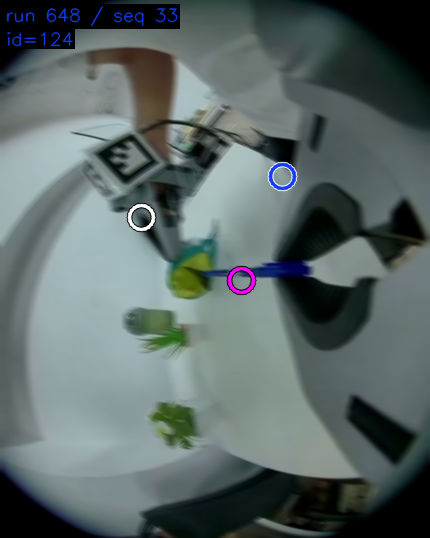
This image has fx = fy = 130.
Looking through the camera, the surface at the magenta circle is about 217 mm away.
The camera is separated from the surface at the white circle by 177 mm.
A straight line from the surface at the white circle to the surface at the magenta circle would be 196 mm long.
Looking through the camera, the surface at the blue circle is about 175 mm away.
